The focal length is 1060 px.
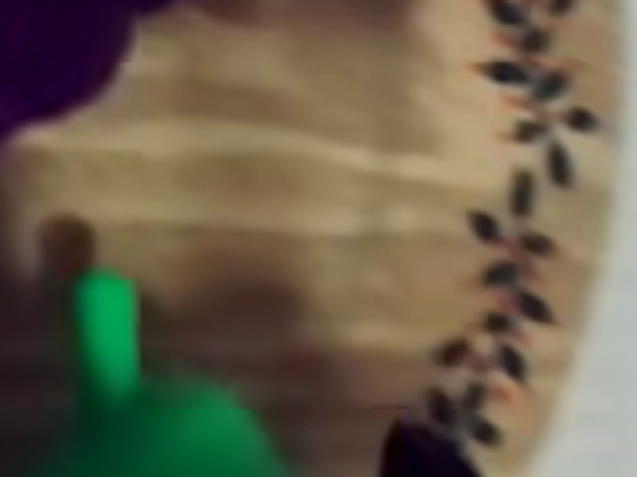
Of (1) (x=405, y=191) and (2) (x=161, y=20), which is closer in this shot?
(2) (x=161, y=20)

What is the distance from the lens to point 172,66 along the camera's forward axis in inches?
6.13

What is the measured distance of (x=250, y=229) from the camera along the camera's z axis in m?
0.17

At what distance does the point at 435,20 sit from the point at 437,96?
0.042ft

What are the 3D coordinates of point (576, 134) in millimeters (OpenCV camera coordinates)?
(47, -19, 187)

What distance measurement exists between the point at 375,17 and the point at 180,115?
37 mm

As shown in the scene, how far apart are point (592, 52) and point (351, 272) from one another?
61 millimetres

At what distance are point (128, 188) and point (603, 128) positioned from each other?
89 mm

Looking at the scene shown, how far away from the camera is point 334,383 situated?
0.573 ft

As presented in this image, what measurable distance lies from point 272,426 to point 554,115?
0.242ft

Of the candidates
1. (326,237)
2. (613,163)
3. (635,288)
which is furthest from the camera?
(635,288)

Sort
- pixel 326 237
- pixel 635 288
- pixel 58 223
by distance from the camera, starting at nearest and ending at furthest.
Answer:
pixel 58 223
pixel 326 237
pixel 635 288

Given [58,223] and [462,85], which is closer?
[58,223]

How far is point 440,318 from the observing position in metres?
0.18

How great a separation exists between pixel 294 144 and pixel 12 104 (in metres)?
0.07

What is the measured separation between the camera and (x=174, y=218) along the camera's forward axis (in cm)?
15.9

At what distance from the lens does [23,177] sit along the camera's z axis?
147mm

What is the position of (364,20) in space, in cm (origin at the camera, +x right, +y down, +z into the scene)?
(0.8, -3.5, 16.9)

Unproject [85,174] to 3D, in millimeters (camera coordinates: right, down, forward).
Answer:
(-34, -9, 151)

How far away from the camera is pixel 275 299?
0.553 ft

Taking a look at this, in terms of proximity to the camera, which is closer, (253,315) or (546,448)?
(253,315)

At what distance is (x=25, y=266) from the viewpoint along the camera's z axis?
0.488 feet

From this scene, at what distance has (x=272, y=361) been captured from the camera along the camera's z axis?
170 mm
